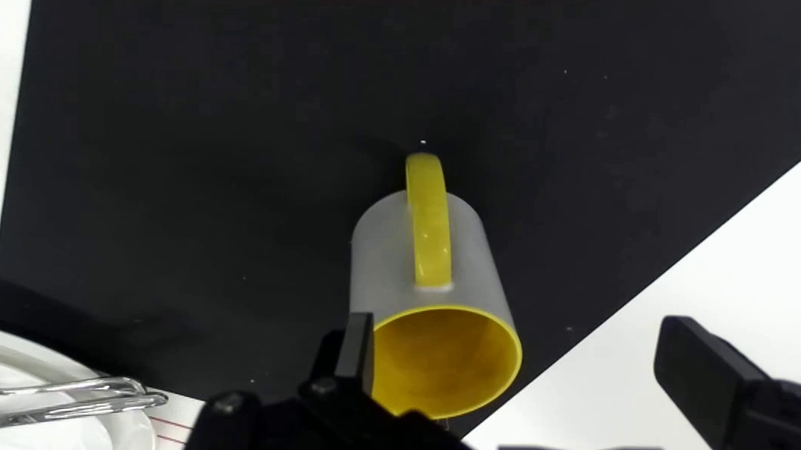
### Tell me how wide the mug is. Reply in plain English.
Just about 7.5 cm.

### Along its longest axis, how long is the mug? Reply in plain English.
About 12.3 cm.

